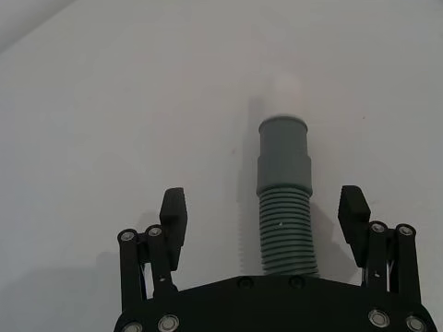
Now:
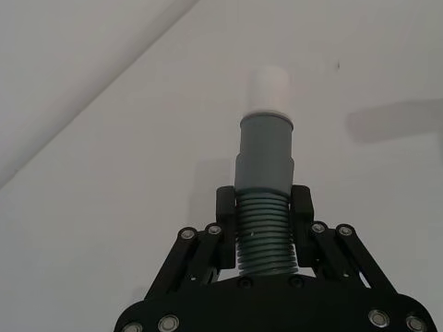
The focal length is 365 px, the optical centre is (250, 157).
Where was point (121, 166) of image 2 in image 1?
[132, 49]
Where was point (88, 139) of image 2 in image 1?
[98, 18]
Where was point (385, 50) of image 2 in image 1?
out of view
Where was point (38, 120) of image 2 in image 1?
out of view
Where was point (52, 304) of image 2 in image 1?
[39, 179]
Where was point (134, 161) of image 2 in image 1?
[147, 46]
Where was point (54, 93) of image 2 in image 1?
out of view
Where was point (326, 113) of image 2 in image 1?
[370, 23]
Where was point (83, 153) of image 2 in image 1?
[92, 31]
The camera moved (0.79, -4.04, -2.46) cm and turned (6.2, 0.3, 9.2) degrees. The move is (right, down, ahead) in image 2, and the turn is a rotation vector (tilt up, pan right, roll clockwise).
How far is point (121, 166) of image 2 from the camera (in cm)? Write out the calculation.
In image 1: (132, 49)
Lens distortion: small
Corrected for the turn = (132, 49) rotated by (-6.2, -0.3, -9.2) degrees = (120, 110)
Shift in y = 110 - 166 = -56 px
Pixels from centre = 110 - 157 = -47 px
Depth = (focal length * move down - pixels from centre * move ahead) / shift = (365 * (-4.04) - (-47) * (-2.46)) / (-56) = (-1474.6 - 115.62) / (-56) = -1590.22 / (-56) = 28.4 cm
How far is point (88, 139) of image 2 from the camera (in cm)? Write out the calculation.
In image 1: (98, 18)
Lens distortion: small
Corrected for the turn = (98, 18) rotated by (-6.2, -0.3, -9.2) degrees = (84, 86)
Shift in y = 86 - 139 = -53 px
Pixels from centre = 86 - 157 = -71 px
Depth = (focal length * move down - pixels from centre * move ahead) / shift = (365 * (-4.04) - (-71) * (-2.46)) / (-53) = (-1474.6 - 174.66) / (-53) = -1649.26 / (-53) = 31.1 cm
